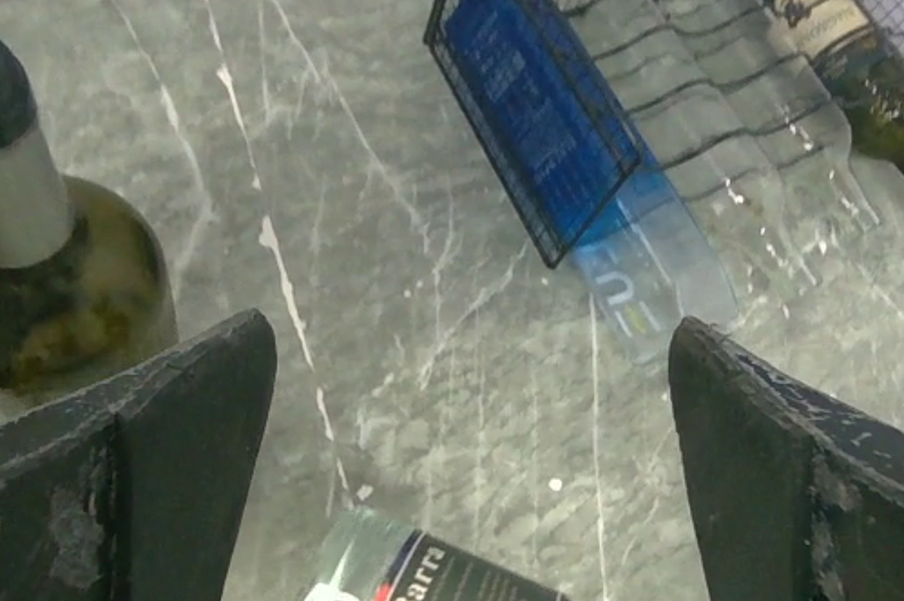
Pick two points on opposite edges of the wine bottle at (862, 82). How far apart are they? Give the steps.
Real span ≈ 6.1 cm
Edges: (838, 98), (902, 58)
Span in pixels = √((902 − 838)² + (98 − 58)²) = 75 px
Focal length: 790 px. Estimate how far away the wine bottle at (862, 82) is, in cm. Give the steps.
Depth = focal length × real span / span in pixels = 790 × 6.1 / 75 = 64.3 cm
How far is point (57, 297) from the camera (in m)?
0.230
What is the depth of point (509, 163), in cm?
53.5
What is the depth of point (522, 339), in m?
0.498
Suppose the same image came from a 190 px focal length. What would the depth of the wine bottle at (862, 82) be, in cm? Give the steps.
Depth = focal length × real span / span in pixels = 190 × 6.1 / 75 = 15.5 cm
